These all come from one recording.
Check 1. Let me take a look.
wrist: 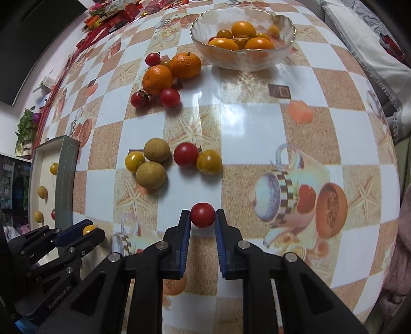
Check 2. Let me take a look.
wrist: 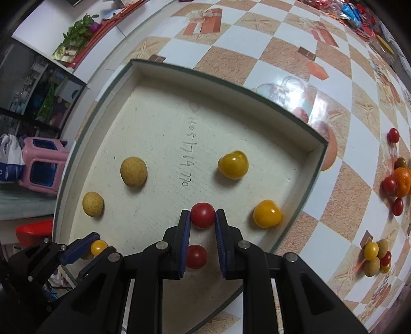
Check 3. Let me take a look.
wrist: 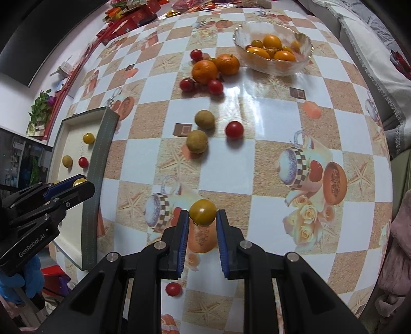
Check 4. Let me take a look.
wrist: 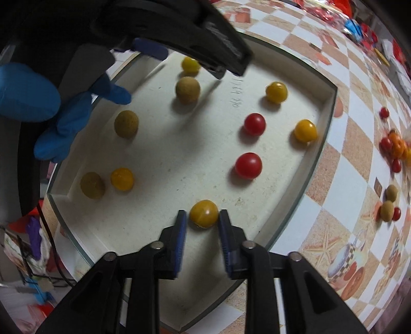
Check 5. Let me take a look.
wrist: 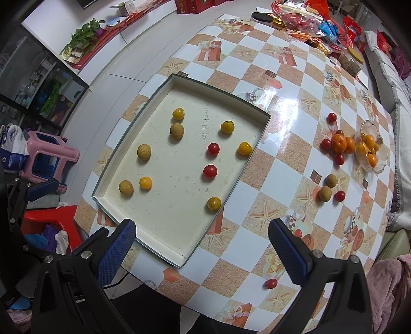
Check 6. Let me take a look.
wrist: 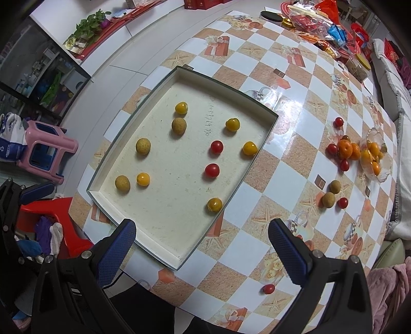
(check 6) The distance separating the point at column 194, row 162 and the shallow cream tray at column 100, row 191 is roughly 19.2 cm.
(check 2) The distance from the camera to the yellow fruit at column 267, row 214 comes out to 10.5 cm.
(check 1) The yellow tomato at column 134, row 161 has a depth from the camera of 14.6 cm.
